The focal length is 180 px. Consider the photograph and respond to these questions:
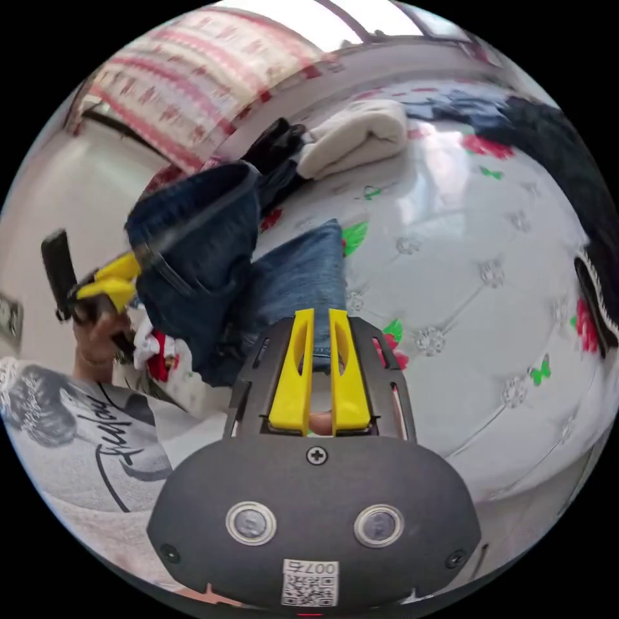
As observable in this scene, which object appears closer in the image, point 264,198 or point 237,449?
point 237,449

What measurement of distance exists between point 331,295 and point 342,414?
0.667 ft

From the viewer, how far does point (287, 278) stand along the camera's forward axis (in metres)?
0.310

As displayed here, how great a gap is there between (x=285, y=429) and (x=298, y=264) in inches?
11.01

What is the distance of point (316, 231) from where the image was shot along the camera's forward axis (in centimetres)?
31.0

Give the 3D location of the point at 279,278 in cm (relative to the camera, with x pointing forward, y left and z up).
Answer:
(32.4, 4.9, 6.9)

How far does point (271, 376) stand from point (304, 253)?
27.2 centimetres

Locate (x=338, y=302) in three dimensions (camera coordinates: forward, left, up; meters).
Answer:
(0.249, -0.044, 0.019)

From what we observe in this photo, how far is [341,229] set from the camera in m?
0.305

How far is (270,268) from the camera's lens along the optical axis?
0.350 meters

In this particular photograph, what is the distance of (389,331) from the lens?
0.703 ft

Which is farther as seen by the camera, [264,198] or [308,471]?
[264,198]

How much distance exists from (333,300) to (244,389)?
0.197m

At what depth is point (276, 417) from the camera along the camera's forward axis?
61 millimetres

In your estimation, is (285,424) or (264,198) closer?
(285,424)

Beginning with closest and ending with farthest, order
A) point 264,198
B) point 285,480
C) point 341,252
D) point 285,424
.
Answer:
point 285,480 → point 285,424 → point 341,252 → point 264,198

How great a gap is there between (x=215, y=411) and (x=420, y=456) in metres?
0.451

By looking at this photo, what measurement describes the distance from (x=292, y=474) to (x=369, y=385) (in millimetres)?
45

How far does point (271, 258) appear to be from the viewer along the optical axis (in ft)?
1.154

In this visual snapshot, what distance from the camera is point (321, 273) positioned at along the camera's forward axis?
10.60 inches

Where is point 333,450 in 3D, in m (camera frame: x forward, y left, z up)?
(0.045, -0.008, -0.039)

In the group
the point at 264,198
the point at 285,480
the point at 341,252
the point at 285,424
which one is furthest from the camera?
the point at 264,198

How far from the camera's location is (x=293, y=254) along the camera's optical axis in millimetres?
327
